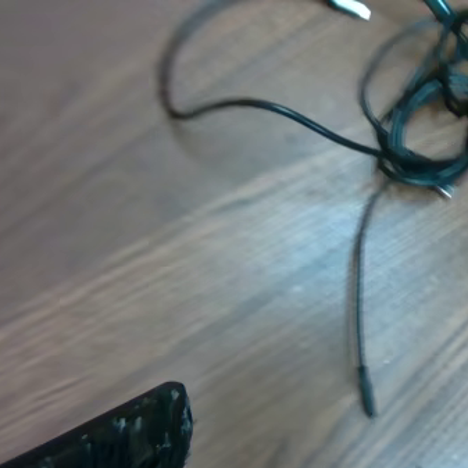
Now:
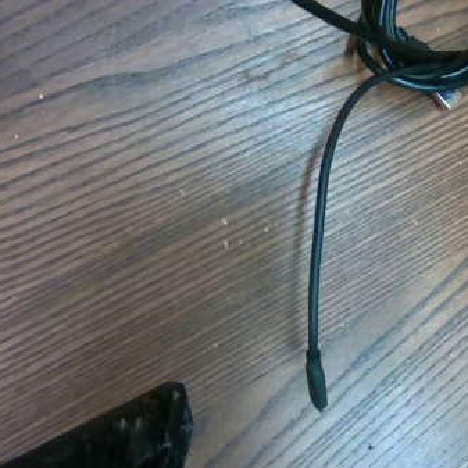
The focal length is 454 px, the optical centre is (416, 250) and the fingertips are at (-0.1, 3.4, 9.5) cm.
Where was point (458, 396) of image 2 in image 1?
out of view
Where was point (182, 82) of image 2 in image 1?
[271, 202]
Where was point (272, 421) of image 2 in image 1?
[337, 443]
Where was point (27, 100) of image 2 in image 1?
[181, 222]
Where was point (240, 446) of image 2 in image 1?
[314, 464]
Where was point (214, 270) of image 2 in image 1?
[292, 324]
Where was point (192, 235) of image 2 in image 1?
[277, 300]
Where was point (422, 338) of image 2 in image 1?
[452, 371]
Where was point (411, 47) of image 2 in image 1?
[416, 159]
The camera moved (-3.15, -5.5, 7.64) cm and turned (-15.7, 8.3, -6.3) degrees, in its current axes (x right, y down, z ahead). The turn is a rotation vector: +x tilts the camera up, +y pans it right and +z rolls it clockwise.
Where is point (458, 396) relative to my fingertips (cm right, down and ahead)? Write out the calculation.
Match in image 1: out of view, so can't triangulate
Depth ≈ 27.7 cm
Right of the camera = (x - centre x) · depth / focal length = (458 - 416) · 27.7 / 454 = 2.6 cm
Down from the camera = (y - centre y) · depth / focal length = (396 - 250) · 27.7 / 454 = 8.9 cm
From the fingertips = (right, down, depth) - fingertips = (2.6, 8.9, 27.7) - (-0.1, 3.4, 9.5) = (2.7, 5.5, 18.2) cm
Would closing now pinch that exact spot? no
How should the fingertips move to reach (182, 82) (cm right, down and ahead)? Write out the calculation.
Match in image 1: (271, 202)
Lens distortion: small
Corrected for the turn = (271, 202) rotated by (15.7, -8.3, 6.3) degrees = (194, 39)
Disparity in y = 39 - 82 = -43 px
Pixels from centre = 39 - 250 = -211 px
Depth = (focal length · move down - pixels from centre · move ahead) / disparity = (454 · (-5.5) - (-211) · 7.64) / (-43) = (-2497 - (-1612.04)) / (-43) = -884.96 / (-43) = 20.6 cm
Right of the camera ≈ -10.7 cm
Down from the camera ≈ -7.8 cm
From the fingertips = (right, down, depth) - fingertips = (-10.7, -7.8, 20.6) - (-0.1, 3.4, 9.5) = (-10.6, -11.2, 11.1) cm
Would closing now pinch that exact spot? no
